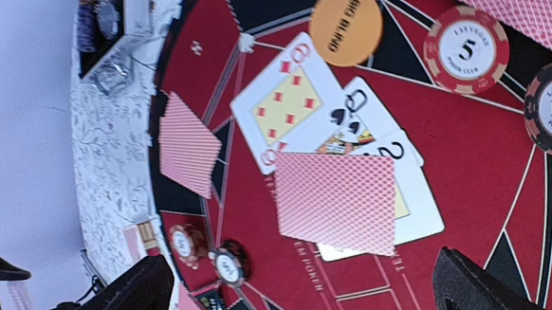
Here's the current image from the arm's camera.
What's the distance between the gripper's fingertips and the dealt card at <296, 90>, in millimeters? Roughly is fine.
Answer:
137mm.
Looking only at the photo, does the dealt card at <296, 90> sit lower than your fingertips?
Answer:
No.
